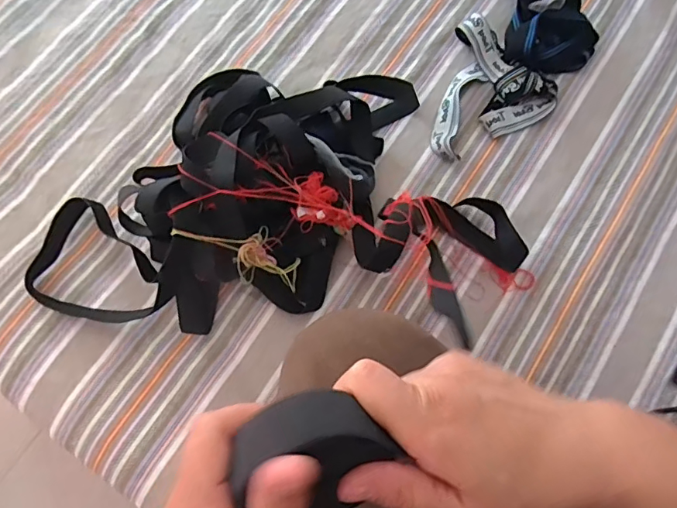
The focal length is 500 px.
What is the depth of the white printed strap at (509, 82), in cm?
61.1
